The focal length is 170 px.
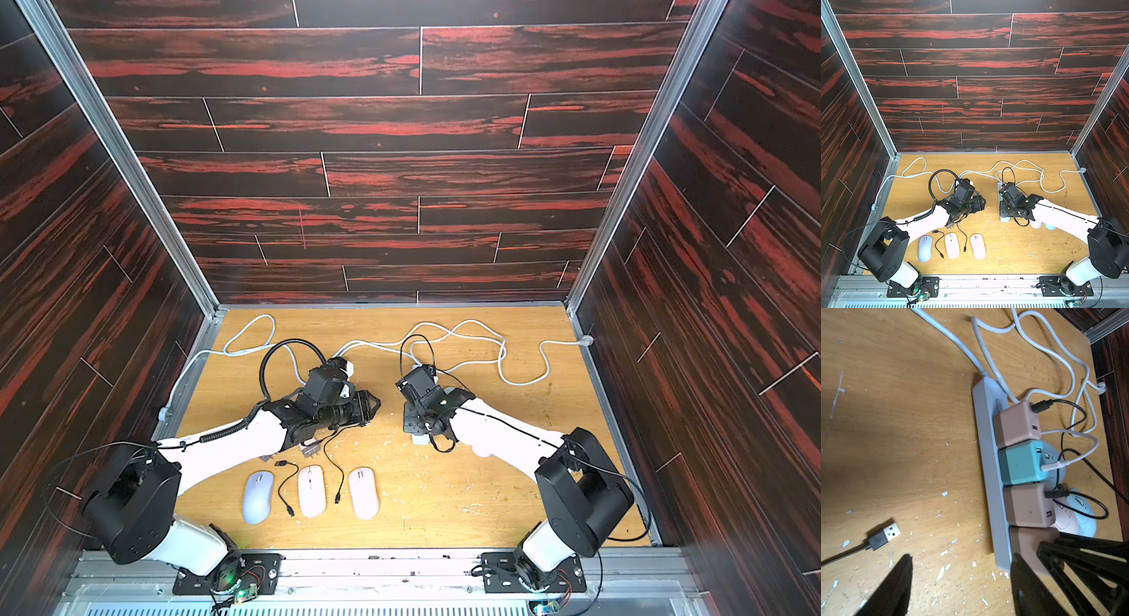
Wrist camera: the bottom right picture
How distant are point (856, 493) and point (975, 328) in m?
0.233

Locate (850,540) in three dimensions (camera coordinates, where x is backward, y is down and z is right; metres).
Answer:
(-0.138, 0.064, -0.108)

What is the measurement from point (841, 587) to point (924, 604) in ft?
0.268

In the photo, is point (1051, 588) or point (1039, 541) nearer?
point (1039, 541)

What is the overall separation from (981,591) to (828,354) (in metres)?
0.288

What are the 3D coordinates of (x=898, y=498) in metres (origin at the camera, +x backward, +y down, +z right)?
(-0.167, 0.035, -0.078)

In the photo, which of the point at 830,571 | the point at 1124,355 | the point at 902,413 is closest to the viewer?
the point at 830,571

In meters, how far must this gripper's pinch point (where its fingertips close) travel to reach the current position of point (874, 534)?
0.100

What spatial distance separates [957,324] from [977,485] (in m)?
0.214

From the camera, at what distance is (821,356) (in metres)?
0.140

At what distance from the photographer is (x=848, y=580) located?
13.4cm

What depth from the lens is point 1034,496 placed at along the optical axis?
184mm

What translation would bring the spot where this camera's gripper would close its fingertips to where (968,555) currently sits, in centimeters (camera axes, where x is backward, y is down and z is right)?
(-11.6, 5.6, 0.1)

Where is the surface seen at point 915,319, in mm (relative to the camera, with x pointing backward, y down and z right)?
(-203, -160, -73)

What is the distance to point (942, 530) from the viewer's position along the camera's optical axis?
19.3 centimetres

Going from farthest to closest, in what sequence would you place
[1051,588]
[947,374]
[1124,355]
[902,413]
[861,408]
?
[1124,355], [1051,588], [947,374], [902,413], [861,408]

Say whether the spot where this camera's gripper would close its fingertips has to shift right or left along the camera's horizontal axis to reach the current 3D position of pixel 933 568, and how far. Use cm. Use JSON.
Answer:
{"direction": "left", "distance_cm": 3.5}

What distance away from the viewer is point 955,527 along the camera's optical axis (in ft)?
0.670

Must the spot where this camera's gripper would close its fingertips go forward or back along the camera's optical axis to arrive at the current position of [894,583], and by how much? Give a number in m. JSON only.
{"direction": "back", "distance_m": 0.027}

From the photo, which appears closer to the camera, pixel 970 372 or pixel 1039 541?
pixel 1039 541

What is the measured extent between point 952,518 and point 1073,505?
0.238 metres

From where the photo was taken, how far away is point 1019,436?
0.194 m

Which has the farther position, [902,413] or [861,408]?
[902,413]

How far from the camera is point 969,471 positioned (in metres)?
0.227

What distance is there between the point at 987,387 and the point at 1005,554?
0.193 meters

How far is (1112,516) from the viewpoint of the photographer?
0.503 meters

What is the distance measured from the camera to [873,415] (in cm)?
16.1
